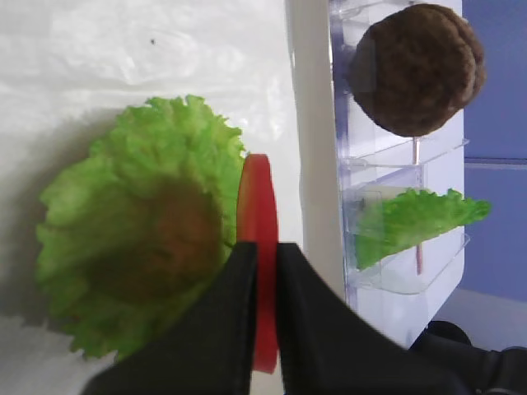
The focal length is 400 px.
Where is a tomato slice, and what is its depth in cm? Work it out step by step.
Position in the image: (257, 220)
Endpoints: (257, 154), (257, 369)
Size in pixels = 369 − 154 = 215 px
Actual size ≈ 7.1 cm
Distance from the camera = focal length × actual size / size in pixels = 400 × 7.1 / 215 = 13.2 cm
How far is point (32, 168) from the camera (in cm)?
15.1
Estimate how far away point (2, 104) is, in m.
0.144
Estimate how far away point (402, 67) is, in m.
0.282
